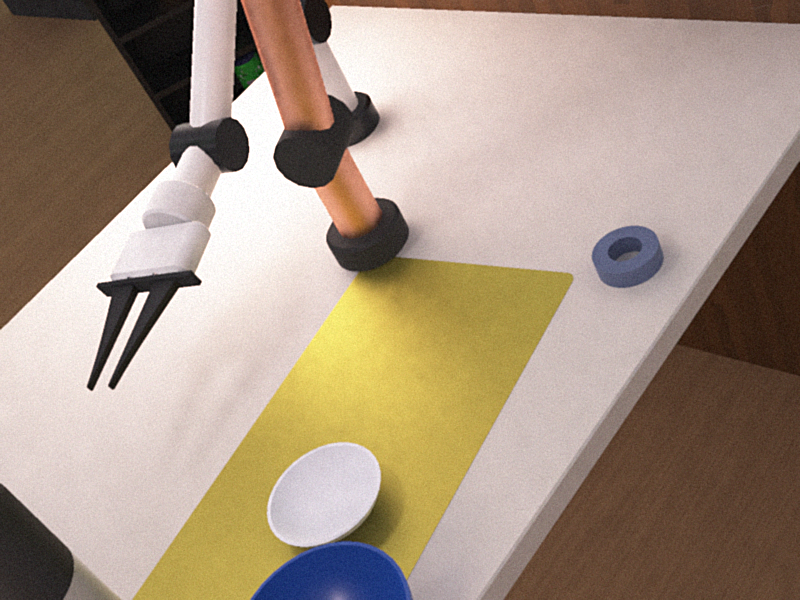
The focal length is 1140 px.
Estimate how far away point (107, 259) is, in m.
1.44
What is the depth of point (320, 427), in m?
1.06
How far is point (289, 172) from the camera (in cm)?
113.2
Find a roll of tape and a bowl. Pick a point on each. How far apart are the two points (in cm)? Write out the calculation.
Roll of tape: at (631, 267), depth ≈ 102.1 cm
Bowl: at (324, 495), depth ≈ 99.4 cm
Difference across the image ≈ 33.9 cm
Depth difference = 102.1 - 99.4 = 2.7 cm
Distance = √(difference across the image² + depth difference²) = √(33.9² + 2.7²) = 34.0 cm
